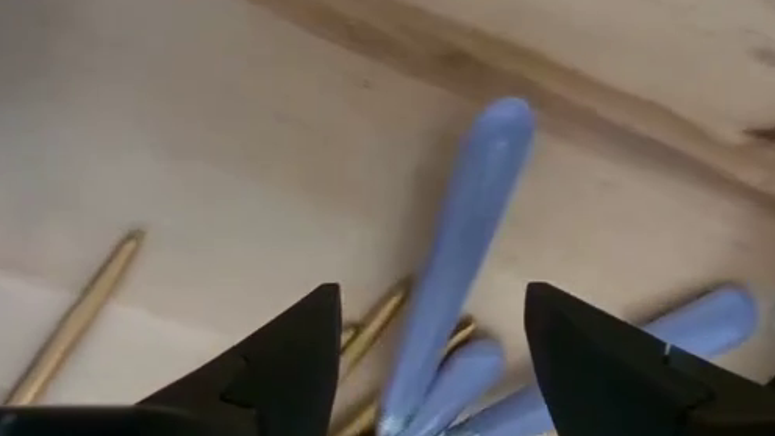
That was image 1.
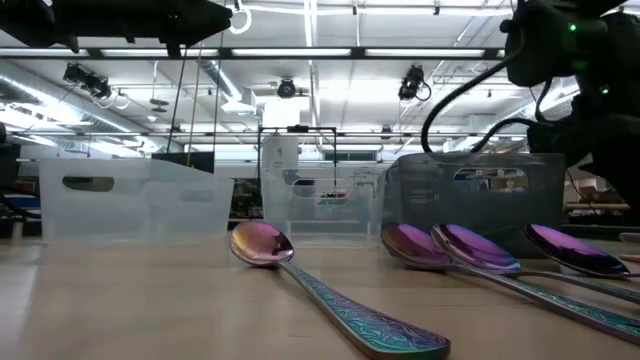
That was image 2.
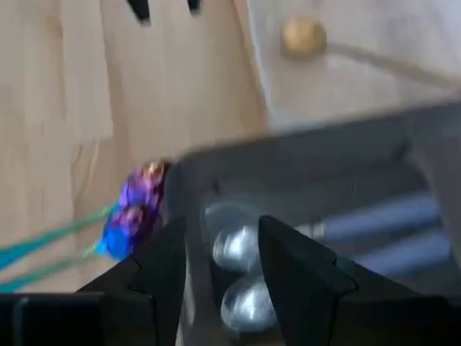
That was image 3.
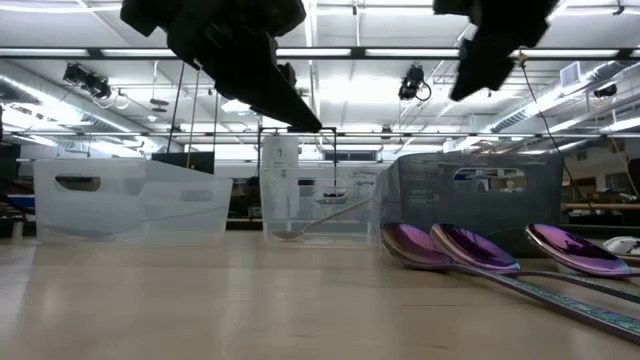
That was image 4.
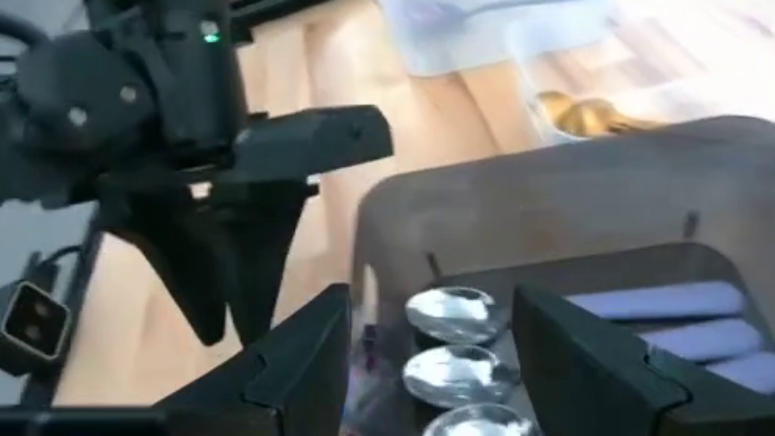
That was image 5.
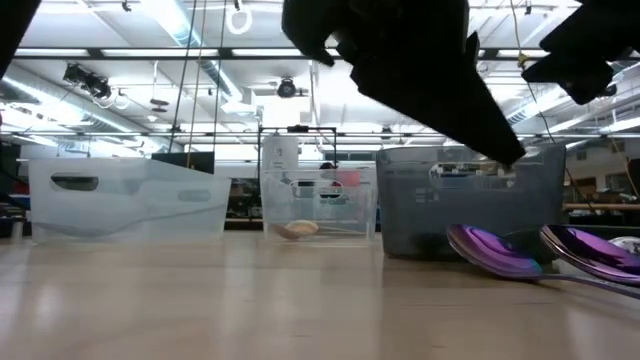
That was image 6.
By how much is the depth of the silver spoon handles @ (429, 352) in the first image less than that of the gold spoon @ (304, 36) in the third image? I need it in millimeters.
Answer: 151
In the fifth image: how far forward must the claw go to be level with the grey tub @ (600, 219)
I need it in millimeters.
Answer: 159
